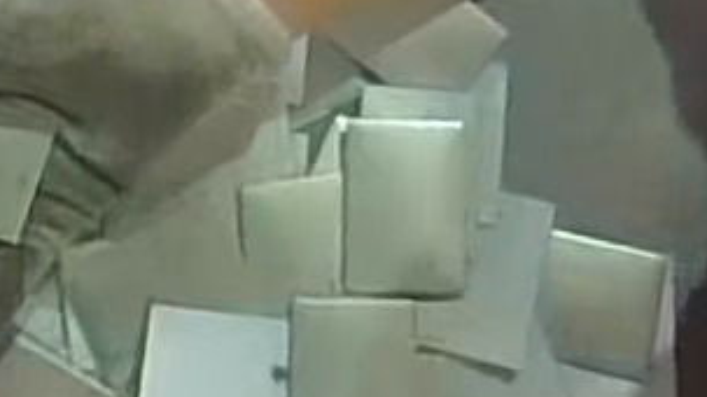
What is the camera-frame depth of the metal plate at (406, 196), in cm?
40.1
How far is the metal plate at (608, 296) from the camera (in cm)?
40.0
